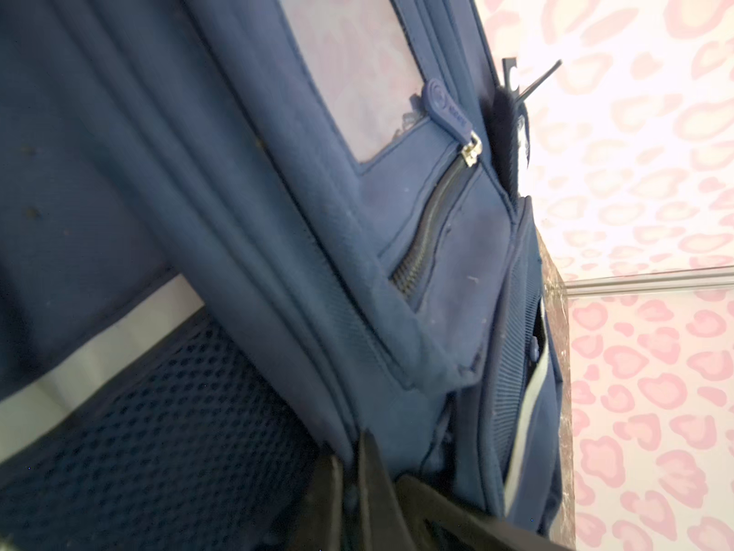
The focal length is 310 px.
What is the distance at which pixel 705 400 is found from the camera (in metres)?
0.657

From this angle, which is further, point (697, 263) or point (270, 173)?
point (697, 263)

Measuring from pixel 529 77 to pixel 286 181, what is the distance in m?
0.532

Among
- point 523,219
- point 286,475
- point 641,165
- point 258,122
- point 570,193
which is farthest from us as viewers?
point 570,193

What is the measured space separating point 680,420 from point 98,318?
0.951 m

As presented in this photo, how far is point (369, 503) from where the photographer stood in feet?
0.214

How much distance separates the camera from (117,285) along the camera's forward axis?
63 millimetres

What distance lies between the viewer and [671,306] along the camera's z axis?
74.7 centimetres

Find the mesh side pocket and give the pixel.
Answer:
(165, 430)

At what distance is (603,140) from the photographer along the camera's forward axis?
522 mm

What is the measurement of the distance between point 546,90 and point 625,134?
0.489 feet

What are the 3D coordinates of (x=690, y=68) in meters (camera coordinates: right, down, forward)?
(0.411, -0.246, 0.421)

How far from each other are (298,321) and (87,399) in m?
0.048

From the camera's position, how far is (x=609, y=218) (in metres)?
0.655

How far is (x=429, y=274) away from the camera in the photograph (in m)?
0.104

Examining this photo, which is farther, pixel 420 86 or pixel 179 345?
pixel 420 86

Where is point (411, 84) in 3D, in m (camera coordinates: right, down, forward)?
(0.017, -0.070, 0.122)

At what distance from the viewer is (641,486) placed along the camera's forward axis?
2.149 feet
